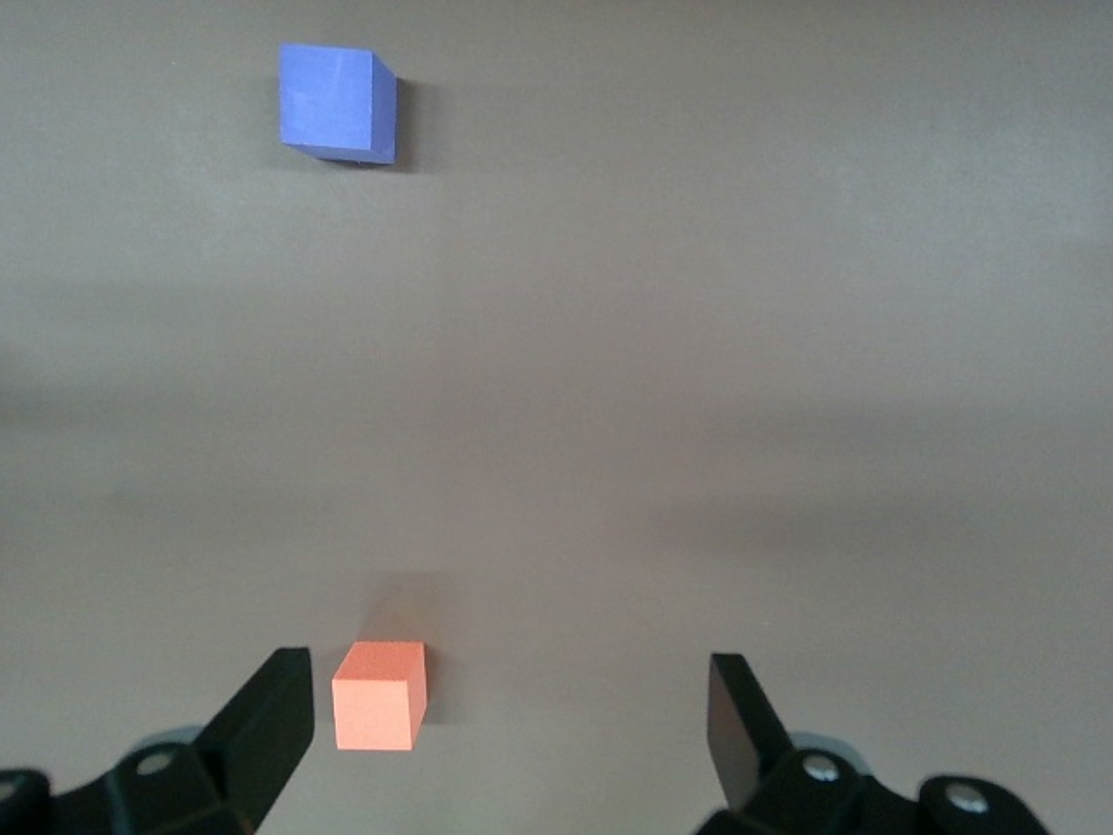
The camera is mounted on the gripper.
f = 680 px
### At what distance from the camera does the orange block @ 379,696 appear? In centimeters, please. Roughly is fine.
53 centimeters

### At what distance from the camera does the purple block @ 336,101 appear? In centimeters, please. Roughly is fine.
43 centimeters

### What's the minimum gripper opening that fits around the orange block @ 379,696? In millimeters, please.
77 millimeters

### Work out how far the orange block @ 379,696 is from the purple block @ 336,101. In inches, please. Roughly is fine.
17 inches

